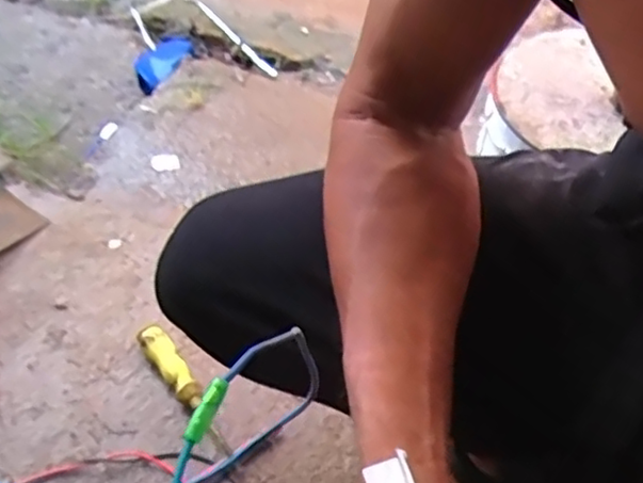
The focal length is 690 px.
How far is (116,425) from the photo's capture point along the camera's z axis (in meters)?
0.698

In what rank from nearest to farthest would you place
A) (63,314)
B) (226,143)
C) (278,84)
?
(63,314), (226,143), (278,84)

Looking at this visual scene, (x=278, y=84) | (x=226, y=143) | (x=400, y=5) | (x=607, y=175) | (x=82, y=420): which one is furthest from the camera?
(x=278, y=84)

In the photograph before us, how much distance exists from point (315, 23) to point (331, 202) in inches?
54.28

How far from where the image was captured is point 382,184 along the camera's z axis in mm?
395

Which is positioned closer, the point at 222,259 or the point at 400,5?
the point at 400,5

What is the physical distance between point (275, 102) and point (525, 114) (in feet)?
2.643

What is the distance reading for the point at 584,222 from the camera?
450 millimetres

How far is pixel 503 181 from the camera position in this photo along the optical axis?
47.0cm

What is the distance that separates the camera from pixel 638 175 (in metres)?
0.462

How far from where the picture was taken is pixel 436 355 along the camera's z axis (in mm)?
378

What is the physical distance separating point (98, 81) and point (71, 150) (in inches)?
6.88

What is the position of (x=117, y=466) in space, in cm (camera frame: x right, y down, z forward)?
(-19.8, 21.8, 66.4)

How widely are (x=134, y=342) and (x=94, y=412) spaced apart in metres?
0.094

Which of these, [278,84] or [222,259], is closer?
[222,259]

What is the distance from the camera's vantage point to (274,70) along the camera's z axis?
5.198ft

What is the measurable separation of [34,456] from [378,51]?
0.526 meters

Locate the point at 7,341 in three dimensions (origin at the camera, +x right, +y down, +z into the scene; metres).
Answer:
(-0.361, 0.115, 0.784)

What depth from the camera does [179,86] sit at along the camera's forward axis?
1479 millimetres

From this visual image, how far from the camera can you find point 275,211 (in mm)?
502

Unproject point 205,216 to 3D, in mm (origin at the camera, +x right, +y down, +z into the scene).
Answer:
(-86, -18, 508)

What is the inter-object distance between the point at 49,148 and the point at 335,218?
48.72 inches

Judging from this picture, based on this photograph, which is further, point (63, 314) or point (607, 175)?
point (63, 314)
